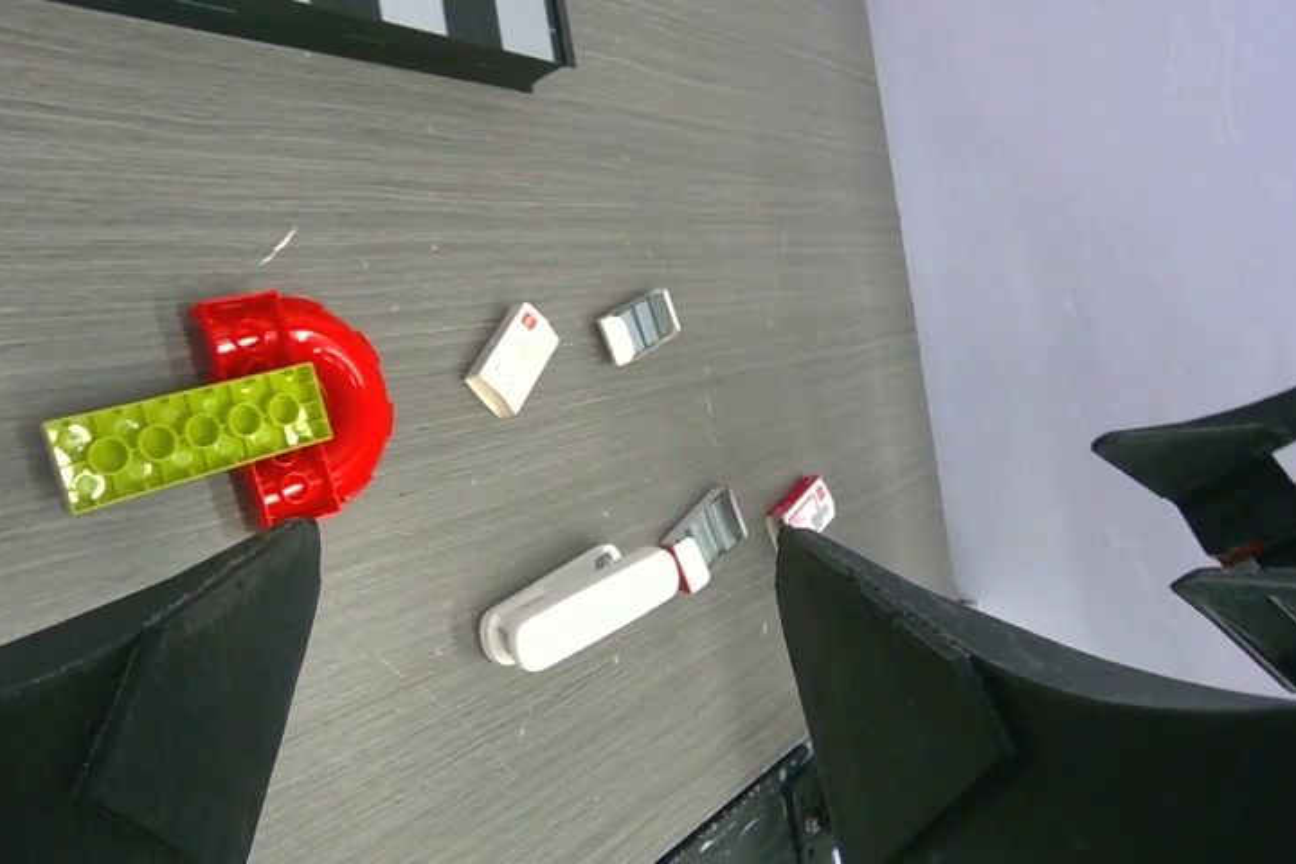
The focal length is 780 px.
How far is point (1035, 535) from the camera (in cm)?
78.0
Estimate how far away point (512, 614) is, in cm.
38.2
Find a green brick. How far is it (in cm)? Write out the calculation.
Pixel: (146, 445)
Edge pixels: (56, 469), (319, 392)
Apparent span = sqrt((319 - 56)^2 + (469 - 392)^2) = 274 px
Actual span ≈ 9.5 cm
Distance = focal length * actual span / apparent span = 780 * 9.5 / 274 = 27.0 cm
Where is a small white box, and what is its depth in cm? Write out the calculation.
Pixel: (508, 368)
Edge pixels: (488, 343), (537, 375)
Apparent span = sqrt((537 - 488)^2 + (375 - 343)^2) = 59 px
Actual span ≈ 3.2 cm
Distance = focal length * actual span / apparent span = 780 * 3.2 / 59 = 42.3 cm
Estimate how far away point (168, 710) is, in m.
0.089
